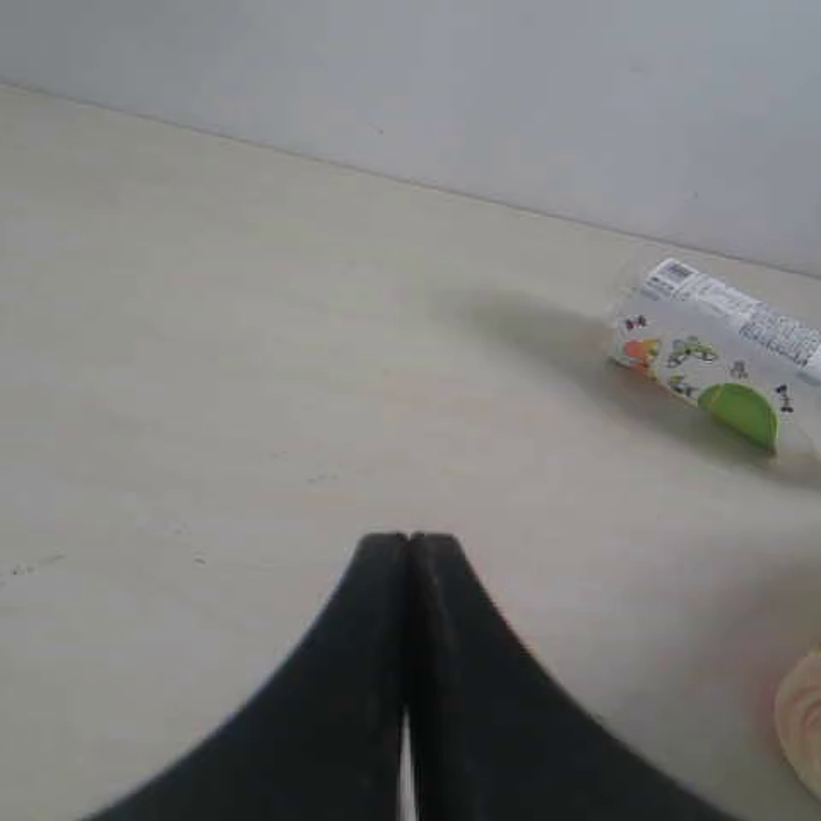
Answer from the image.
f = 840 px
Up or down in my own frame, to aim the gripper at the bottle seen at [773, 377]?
down

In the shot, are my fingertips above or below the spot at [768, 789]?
above

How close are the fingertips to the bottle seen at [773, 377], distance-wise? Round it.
38 centimeters

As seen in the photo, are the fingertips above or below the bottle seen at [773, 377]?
below

